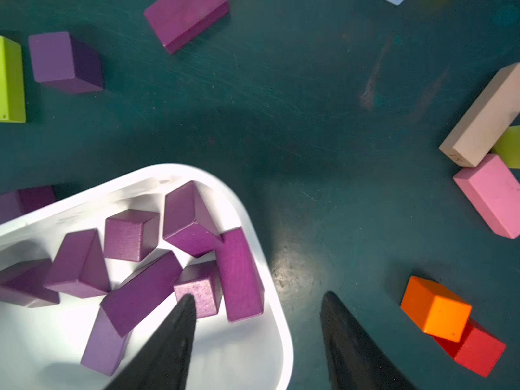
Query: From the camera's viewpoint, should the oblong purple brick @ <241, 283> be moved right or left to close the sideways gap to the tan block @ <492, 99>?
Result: right
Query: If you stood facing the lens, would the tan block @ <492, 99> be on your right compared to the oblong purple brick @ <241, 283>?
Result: no
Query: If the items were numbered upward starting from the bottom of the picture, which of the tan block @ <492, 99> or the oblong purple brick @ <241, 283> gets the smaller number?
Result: the oblong purple brick
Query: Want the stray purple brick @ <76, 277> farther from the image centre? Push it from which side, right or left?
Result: right
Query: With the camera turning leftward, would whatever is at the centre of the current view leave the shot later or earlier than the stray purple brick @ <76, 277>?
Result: earlier
